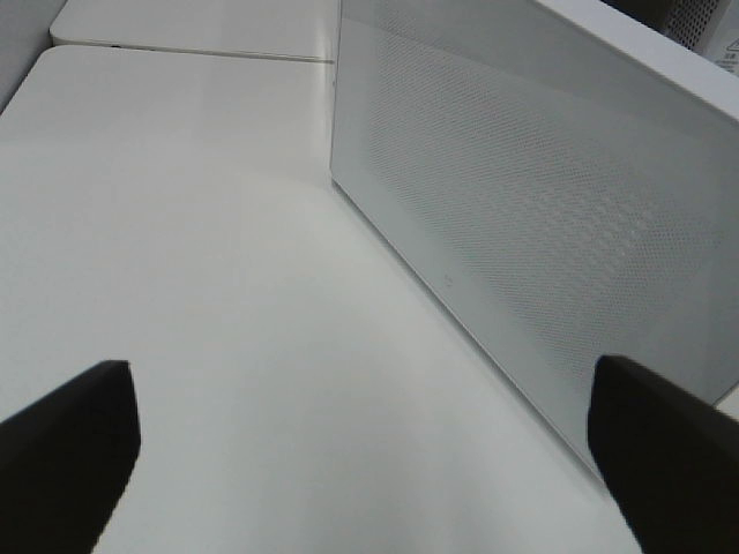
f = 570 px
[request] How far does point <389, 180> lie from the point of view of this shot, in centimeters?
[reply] 43.8 cm
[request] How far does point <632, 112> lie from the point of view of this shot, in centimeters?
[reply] 24.8 cm
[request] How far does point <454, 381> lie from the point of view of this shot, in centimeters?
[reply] 39.5 cm
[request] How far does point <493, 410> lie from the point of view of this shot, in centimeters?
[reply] 38.3 cm
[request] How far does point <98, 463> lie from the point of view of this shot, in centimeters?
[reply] 10.4 cm
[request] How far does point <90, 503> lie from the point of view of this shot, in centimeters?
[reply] 10.2 cm
